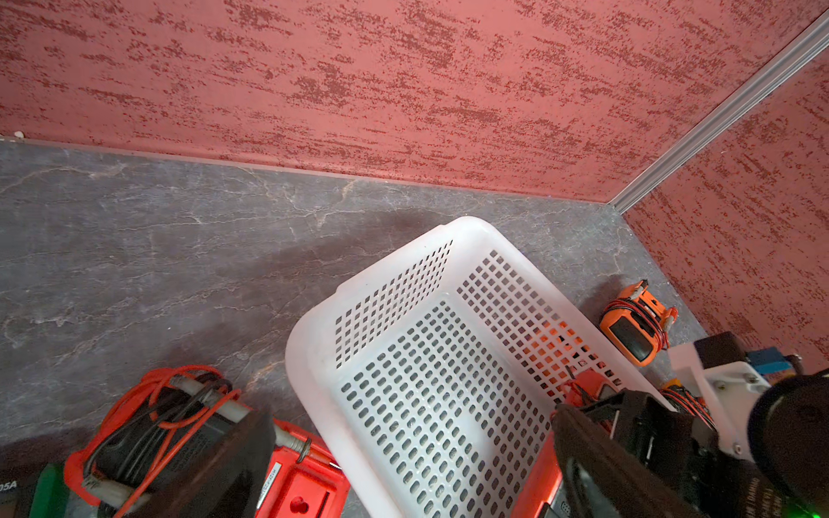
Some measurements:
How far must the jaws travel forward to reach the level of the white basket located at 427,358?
19.0 cm

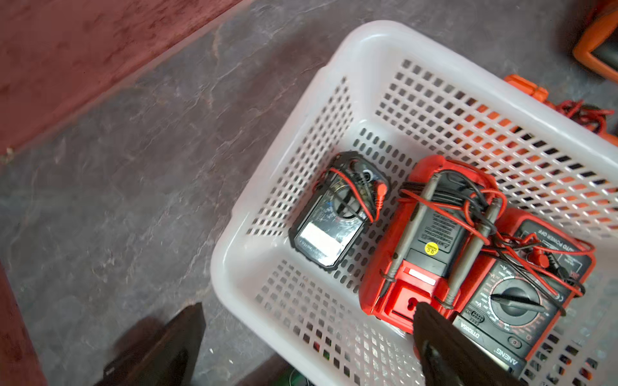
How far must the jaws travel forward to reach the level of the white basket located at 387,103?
19.3 cm

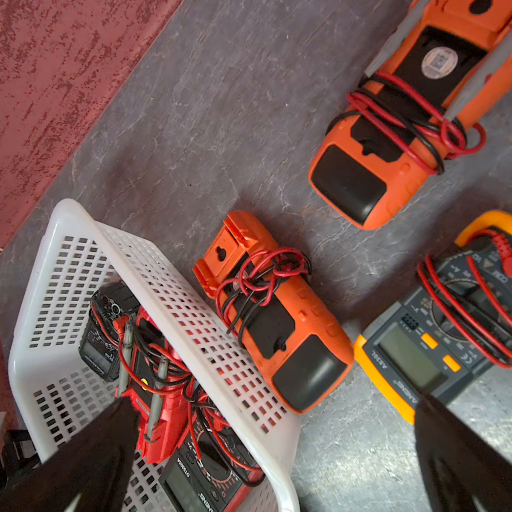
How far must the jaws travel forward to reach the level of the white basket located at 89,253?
24.3 cm

